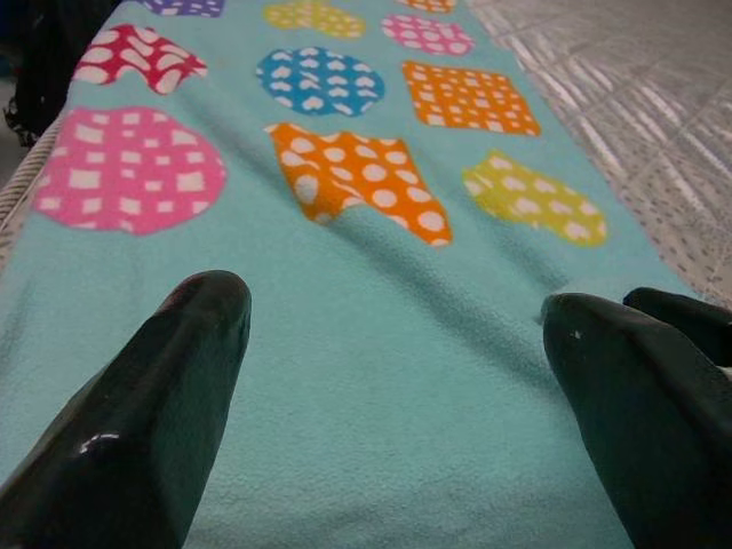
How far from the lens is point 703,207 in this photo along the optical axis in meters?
0.437

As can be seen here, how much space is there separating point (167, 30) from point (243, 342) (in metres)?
0.483

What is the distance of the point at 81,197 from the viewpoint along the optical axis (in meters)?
0.280

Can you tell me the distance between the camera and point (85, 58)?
1.275ft

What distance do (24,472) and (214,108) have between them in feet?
1.224

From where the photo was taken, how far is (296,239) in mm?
292

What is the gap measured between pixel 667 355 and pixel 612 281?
0.945ft

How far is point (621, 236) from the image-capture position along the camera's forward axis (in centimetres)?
36.7

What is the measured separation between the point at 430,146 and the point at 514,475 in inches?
11.13

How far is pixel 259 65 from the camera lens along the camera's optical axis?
451 mm

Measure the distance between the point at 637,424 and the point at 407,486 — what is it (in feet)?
0.509

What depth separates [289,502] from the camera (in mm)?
192

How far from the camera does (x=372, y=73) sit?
485mm

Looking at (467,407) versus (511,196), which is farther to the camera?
(511,196)

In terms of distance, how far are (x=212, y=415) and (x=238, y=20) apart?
0.550m

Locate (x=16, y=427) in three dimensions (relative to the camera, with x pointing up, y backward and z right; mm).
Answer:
(-64, -187, -146)

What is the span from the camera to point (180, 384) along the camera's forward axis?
2.47 inches

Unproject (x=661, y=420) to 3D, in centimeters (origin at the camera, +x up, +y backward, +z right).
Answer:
(-2.0, -6.3, 4.0)

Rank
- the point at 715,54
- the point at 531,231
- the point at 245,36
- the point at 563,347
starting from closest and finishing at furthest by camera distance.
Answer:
the point at 563,347
the point at 531,231
the point at 245,36
the point at 715,54

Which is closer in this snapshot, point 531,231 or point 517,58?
point 531,231

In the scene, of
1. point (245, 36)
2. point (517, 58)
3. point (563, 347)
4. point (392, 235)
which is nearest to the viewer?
point (563, 347)

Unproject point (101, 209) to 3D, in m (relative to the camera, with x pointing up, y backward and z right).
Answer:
(0.038, -0.277, -0.164)
